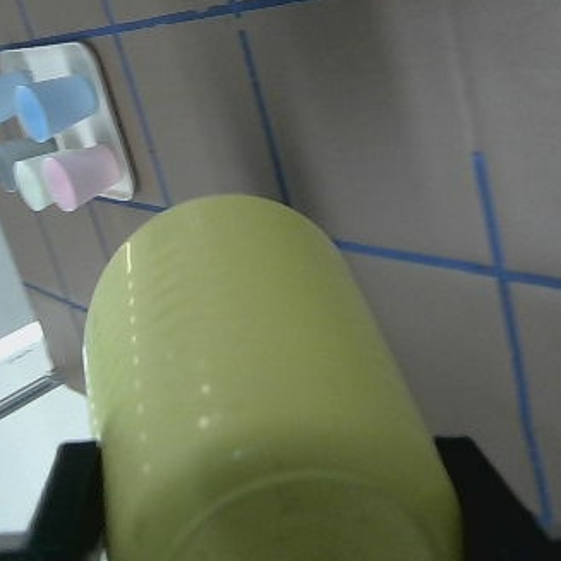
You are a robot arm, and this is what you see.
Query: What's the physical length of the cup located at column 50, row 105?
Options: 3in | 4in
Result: 4in
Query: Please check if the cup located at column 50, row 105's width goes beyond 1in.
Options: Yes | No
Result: Yes
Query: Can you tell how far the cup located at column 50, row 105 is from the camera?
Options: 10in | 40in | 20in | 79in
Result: 40in
